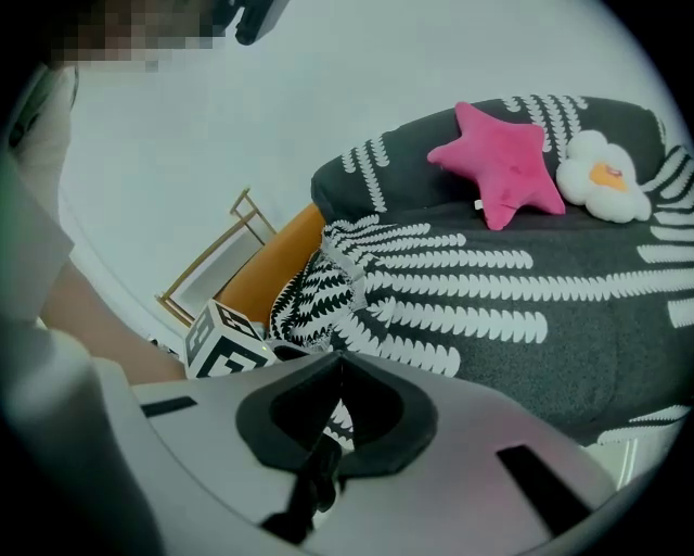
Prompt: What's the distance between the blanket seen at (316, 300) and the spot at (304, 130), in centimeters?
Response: 72.3

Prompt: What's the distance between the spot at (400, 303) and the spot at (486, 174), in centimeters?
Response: 35.6

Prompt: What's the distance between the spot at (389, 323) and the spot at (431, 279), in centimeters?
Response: 11.6

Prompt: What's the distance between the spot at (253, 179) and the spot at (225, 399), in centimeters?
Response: 118.4

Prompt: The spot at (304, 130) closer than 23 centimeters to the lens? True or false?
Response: False

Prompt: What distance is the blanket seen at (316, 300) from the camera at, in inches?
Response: 14.8

